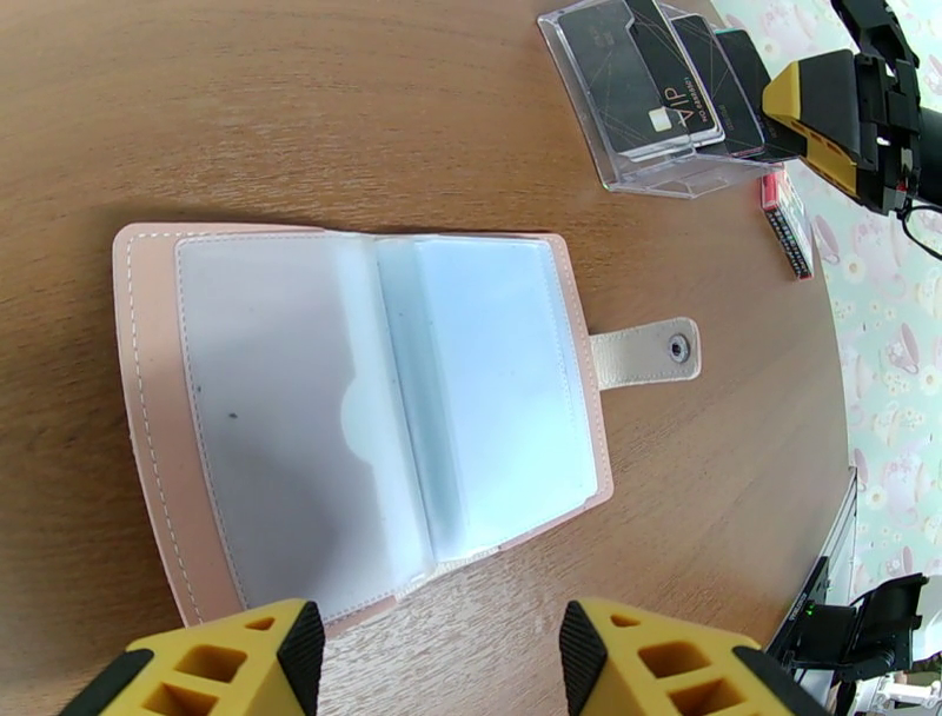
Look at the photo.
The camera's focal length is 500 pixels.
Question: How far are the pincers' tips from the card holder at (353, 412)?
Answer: It's 0.058 metres.

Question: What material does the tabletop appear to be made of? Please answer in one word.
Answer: Wood

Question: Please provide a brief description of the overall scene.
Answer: A pink cover with translucent sleeves and a snap strap lies open on a brown table, with yellow and black gripper fingers at the bottom edge of the view. Near the top right is a clear container holding dark cards, with another yellow and black gripper beside it. A pale green surface patterned with cups and flowers is visible beyond the table.

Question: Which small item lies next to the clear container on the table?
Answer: A small red, white and black box.

